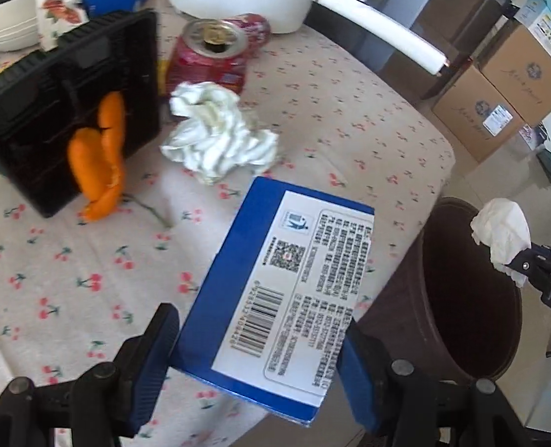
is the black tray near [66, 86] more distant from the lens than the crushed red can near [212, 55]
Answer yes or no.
No.
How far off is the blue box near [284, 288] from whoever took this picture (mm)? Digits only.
114
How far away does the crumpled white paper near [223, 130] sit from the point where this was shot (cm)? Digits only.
19.2
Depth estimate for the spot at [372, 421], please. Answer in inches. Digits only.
2.6
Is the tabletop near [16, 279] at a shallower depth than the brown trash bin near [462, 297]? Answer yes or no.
Yes.
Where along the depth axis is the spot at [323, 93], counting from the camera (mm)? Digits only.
337
